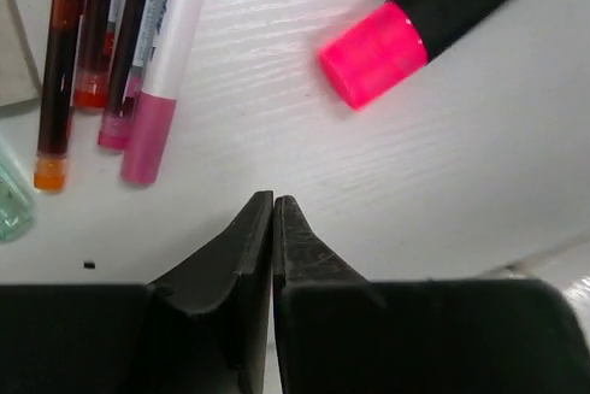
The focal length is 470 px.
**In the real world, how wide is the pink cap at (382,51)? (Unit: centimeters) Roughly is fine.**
4cm

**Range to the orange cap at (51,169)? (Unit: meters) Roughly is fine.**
0.16m

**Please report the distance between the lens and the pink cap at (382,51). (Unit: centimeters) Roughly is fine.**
17cm

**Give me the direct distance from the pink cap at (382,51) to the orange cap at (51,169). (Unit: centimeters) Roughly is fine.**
12cm

